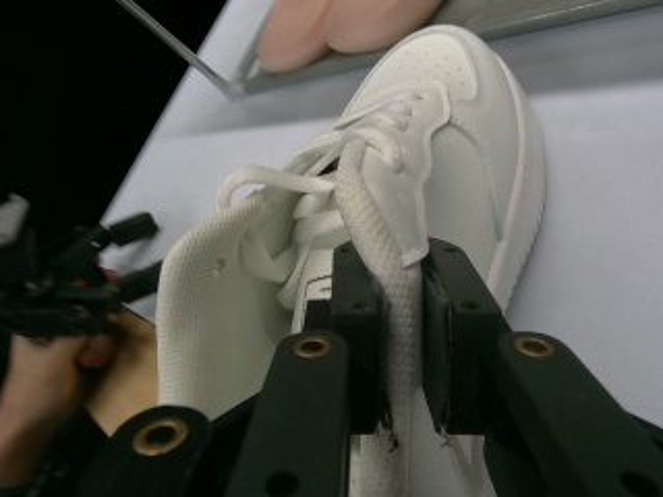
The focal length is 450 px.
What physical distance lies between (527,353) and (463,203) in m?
0.09

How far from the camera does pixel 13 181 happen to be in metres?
0.86

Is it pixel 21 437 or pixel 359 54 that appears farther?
pixel 21 437

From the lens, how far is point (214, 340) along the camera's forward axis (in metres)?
0.12

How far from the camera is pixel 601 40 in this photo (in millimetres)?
206

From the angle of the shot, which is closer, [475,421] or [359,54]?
[475,421]

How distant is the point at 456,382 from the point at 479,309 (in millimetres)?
13

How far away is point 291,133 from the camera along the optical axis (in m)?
0.35

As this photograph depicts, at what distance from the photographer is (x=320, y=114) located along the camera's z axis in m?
0.34

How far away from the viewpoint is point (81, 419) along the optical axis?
41.6cm

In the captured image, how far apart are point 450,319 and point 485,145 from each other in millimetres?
105

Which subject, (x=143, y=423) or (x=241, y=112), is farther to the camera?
(x=241, y=112)

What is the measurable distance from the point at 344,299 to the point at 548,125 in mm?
174

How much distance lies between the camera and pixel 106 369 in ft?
1.32

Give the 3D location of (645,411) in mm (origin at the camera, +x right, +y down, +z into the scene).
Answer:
(101, 53, 139)

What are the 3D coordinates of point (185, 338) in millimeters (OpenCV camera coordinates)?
(-35, 22, 111)

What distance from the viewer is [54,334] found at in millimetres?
344
